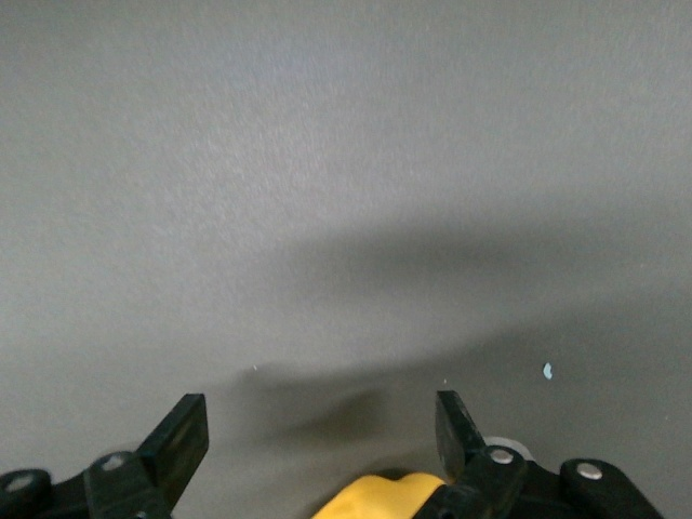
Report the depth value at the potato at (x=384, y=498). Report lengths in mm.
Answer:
165mm
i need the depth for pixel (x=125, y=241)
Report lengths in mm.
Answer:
182mm
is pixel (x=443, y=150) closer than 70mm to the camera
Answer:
No
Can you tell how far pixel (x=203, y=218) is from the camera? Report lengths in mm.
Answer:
179mm
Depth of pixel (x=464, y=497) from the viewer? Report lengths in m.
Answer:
0.085m
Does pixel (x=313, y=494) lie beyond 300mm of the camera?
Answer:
No
